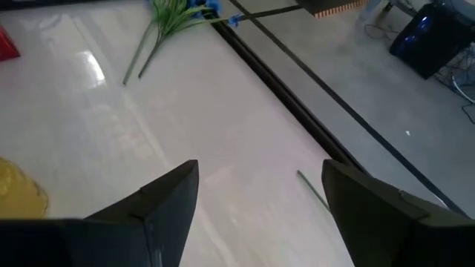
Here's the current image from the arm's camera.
Compared with the fingertips, the yellow vase sits off to the side by 19.5 cm left.
The along-axis distance from the fingertips to the yellow vase works out to 7.8 cm.
Looking through the wrist camera, the vertical separation between the gripper's forward line and the yellow vase is 7.0 cm down.
